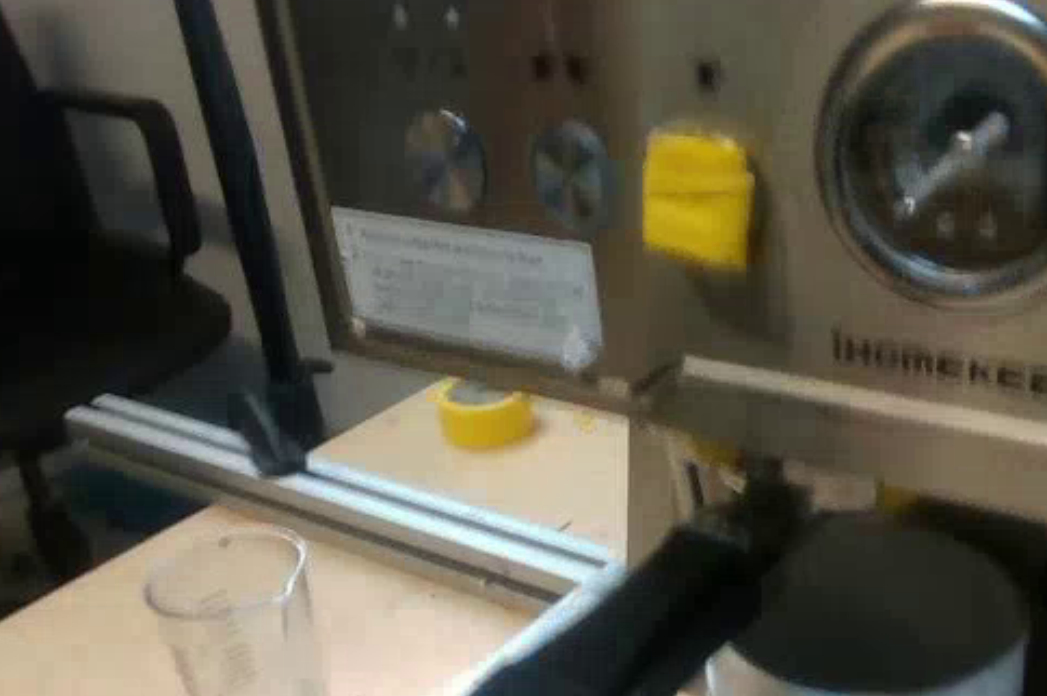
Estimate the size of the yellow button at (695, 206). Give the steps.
Physical size ≈ 2.1 cm
Edge pixels: (691, 259), (703, 134)
Apparent size = √((703 − 691)² + (259 − 134)²) = 126 px
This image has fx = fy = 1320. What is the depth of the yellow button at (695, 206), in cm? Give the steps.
Depth = focal length × physical size ÷ apparent size = 1320 × 2.1 ÷ 126 = 22.0 cm
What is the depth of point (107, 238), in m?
1.691
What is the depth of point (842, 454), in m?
0.239
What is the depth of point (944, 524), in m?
0.358
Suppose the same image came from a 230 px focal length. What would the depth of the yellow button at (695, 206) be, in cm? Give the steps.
Depth = focal length × physical size ÷ apparent size = 230 × 2.1 ÷ 126 = 3.8 cm
